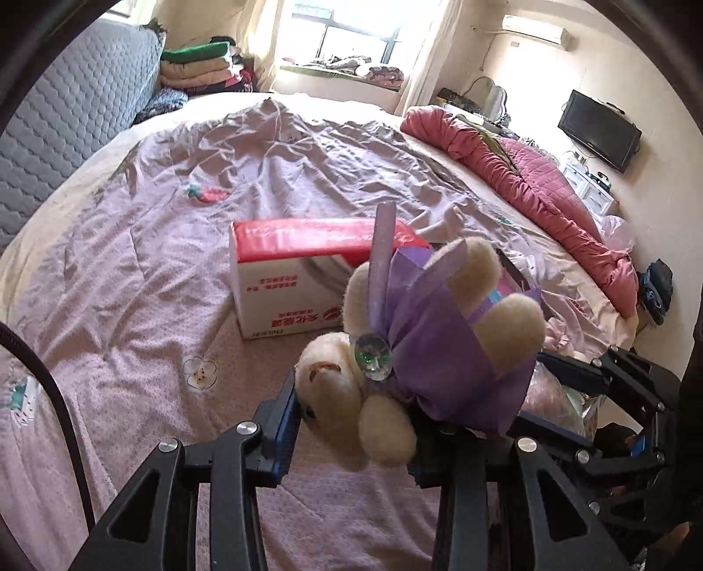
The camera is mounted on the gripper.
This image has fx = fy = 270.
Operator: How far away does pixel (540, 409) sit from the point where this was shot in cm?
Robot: 11.0
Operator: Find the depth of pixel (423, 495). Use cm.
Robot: 16.3
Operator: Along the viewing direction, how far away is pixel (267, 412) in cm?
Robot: 8.6
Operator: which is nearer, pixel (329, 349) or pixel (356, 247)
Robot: pixel (329, 349)
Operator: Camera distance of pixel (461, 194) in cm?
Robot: 63.4
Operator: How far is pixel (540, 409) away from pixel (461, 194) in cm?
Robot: 66.5
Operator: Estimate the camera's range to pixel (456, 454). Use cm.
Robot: 6.4
